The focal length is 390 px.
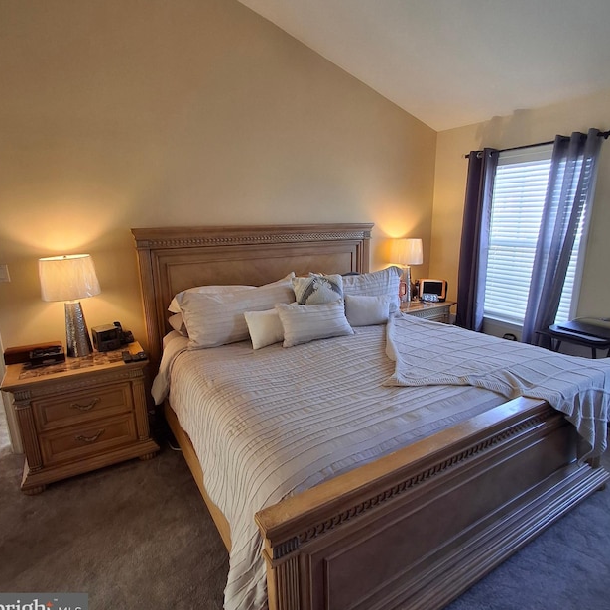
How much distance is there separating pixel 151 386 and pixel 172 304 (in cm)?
67

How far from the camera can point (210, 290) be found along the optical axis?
2.71 m

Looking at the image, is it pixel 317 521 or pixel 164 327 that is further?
pixel 164 327

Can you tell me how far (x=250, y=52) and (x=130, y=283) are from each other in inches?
73.8

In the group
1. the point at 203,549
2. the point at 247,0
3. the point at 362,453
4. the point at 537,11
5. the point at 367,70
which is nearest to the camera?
the point at 362,453

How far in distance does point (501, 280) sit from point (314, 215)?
1809mm

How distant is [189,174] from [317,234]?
44.5 inches

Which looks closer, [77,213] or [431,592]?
[431,592]

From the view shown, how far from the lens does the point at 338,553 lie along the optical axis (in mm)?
1192

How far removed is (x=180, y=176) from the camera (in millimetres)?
2730

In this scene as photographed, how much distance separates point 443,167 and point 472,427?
10.4ft

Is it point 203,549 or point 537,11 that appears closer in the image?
point 203,549

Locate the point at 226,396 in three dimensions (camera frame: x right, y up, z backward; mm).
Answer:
(-353, -410, -1739)

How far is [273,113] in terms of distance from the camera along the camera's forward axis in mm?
2994

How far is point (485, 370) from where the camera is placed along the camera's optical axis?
1937 millimetres

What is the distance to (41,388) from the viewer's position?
2.13m

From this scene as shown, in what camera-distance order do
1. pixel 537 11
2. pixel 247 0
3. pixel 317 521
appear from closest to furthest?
pixel 317 521 → pixel 537 11 → pixel 247 0

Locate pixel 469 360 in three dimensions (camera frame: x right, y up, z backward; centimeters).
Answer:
(88, -30, -209)

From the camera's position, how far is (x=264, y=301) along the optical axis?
2.62m

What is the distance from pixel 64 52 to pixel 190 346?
6.18 feet

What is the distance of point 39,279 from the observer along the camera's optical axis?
240 cm

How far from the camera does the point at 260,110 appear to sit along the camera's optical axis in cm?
294

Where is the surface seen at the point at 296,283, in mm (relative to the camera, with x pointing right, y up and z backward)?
(-64, 152, -2730)
